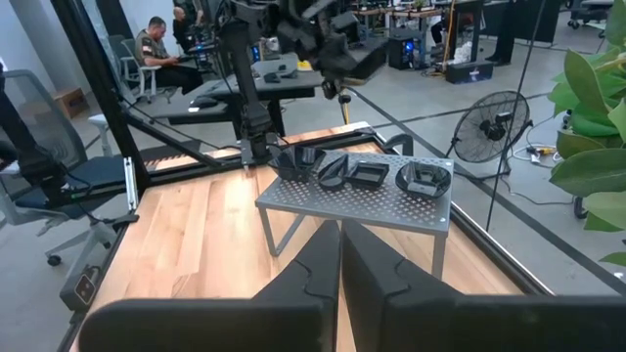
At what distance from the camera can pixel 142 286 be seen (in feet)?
1.981

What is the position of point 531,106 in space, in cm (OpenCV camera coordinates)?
(221.3, -71.8, 314.6)

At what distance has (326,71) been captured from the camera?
0.541m

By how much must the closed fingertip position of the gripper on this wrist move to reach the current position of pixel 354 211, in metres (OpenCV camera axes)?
(0.060, 0.036, 0.399)

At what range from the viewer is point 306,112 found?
11.702 feet

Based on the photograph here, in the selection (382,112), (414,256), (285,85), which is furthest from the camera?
(382,112)

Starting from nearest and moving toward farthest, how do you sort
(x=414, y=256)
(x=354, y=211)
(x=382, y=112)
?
(x=354, y=211) → (x=414, y=256) → (x=382, y=112)

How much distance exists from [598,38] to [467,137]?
4408mm

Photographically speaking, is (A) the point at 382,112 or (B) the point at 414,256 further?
(A) the point at 382,112

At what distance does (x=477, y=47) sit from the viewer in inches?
167.65

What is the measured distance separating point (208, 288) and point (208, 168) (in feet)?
1.548

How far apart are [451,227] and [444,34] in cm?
467.5

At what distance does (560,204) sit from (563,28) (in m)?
5.161

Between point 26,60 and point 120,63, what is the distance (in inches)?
48.08

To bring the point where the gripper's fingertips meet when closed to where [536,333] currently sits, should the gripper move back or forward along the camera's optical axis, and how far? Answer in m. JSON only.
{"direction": "back", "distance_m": 0.074}

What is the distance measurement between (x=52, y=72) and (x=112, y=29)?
118.7cm

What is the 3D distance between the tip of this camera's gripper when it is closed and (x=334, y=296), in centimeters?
5.1

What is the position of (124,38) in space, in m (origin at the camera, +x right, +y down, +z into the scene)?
(-2.889, -2.168, 4.897)

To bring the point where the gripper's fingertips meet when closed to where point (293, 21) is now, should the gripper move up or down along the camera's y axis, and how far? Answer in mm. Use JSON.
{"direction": "up", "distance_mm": 291}

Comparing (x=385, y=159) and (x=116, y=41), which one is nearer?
(x=385, y=159)

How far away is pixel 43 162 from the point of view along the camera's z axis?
2.805 ft

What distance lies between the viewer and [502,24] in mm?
4166

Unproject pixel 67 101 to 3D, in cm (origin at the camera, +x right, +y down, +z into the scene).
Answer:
(-358.2, -113.3, 464.5)

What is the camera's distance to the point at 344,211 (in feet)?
1.679

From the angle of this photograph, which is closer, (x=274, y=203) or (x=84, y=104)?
(x=274, y=203)

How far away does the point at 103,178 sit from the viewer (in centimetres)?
100.2

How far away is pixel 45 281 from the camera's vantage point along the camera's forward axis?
186.3 centimetres
